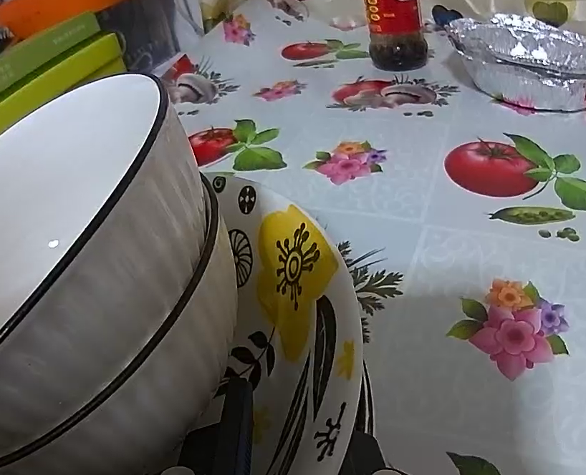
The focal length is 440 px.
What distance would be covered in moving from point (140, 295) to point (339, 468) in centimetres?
4.9

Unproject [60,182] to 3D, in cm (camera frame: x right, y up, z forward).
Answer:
(-7.7, 2.0, 13.2)

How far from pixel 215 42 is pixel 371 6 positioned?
8.46 inches

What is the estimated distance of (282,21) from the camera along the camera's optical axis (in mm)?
604

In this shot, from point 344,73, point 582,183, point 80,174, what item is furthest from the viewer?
point 344,73

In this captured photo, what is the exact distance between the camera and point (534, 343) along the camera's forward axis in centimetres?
17.9

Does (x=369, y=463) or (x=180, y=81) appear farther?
(x=180, y=81)

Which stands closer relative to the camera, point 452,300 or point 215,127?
point 452,300

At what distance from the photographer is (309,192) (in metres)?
0.303

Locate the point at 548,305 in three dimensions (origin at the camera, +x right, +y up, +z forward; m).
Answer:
(0.128, -0.031, 0.192)

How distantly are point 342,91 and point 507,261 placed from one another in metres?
0.269

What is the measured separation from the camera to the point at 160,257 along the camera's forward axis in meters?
0.080

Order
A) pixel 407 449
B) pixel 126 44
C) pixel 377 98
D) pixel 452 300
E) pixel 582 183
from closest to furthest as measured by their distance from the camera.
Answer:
pixel 407 449 → pixel 452 300 → pixel 582 183 → pixel 377 98 → pixel 126 44

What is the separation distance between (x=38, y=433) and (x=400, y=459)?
13.7 centimetres

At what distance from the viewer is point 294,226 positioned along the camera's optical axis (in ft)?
0.425

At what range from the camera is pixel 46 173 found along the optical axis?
0.131 meters

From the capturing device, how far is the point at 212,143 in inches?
15.51

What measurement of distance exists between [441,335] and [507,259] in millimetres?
64

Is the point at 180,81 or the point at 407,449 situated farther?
the point at 180,81

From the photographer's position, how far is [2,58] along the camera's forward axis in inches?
15.94

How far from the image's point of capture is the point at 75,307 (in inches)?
2.58

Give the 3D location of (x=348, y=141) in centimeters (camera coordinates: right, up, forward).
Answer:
(4.4, 7.6, 34.3)

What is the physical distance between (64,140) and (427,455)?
0.177m
